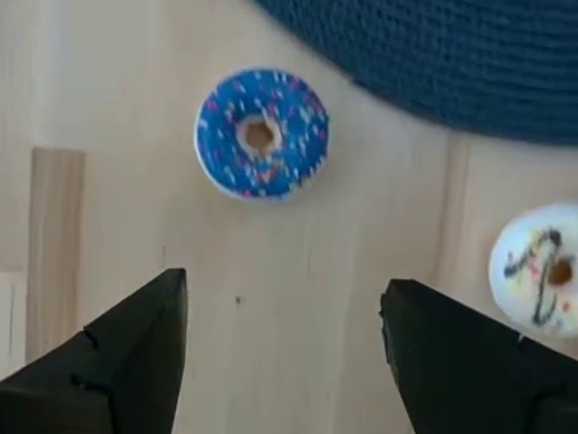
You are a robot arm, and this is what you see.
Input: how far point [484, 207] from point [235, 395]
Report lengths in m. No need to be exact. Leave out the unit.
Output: 0.12
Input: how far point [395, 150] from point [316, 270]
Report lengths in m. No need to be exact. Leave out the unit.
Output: 0.05
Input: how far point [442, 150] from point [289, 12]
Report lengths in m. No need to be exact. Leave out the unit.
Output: 0.08
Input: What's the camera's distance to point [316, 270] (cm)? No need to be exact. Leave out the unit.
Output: 19
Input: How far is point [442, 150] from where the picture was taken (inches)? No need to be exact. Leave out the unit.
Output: 8
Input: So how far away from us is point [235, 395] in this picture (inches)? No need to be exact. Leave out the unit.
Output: 8
